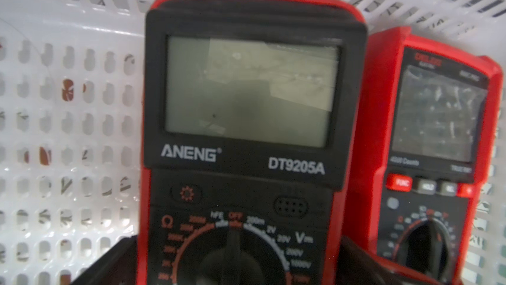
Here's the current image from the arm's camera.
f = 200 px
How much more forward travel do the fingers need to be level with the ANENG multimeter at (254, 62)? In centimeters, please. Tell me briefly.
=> About 0.9 centimetres.
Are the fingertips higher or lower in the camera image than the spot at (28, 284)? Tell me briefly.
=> In the camera image, the fingertips appear higher than the spot at (28, 284).
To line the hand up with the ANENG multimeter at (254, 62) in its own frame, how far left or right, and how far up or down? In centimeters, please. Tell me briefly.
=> Go 0.8 centimetres to the right and 7.7 centimetres up.
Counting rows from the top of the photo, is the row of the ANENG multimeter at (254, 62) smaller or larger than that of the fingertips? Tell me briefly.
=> The row number is smaller for the ANENG multimeter at (254, 62).
